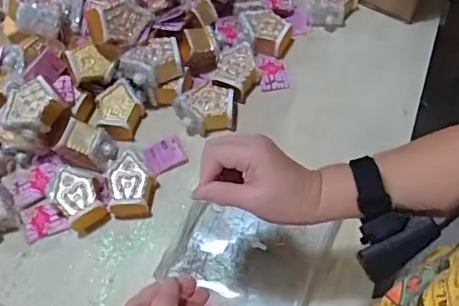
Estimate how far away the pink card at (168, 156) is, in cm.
72.0
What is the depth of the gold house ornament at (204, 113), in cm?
73.1
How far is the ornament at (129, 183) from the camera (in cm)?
67.9
